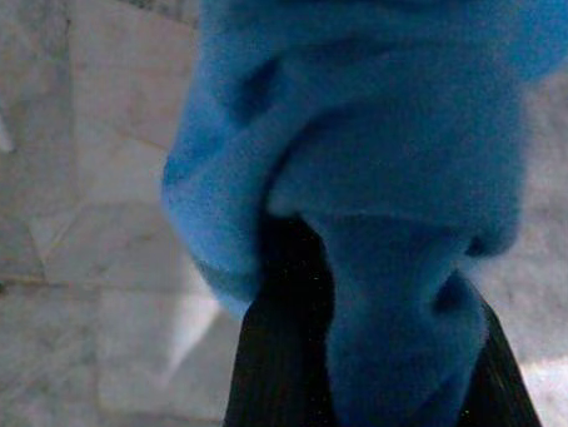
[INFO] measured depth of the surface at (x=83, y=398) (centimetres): 65.6
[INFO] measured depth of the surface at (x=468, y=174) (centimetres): 5.3
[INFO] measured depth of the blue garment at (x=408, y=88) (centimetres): 5.8
